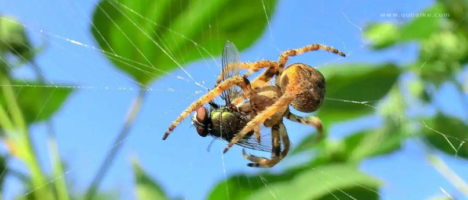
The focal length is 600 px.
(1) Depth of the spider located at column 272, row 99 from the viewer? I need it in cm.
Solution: About 6.6 cm.
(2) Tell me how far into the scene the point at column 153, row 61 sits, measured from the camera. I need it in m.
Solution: The camera is 0.070 m from the point at column 153, row 61.
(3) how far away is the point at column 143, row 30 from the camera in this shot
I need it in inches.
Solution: The depth is 2.7 in.
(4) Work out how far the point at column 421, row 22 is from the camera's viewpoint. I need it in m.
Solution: I'd say 0.072 m.
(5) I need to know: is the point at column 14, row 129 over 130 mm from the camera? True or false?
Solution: false
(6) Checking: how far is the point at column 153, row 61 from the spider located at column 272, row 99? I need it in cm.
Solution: ~1.5 cm
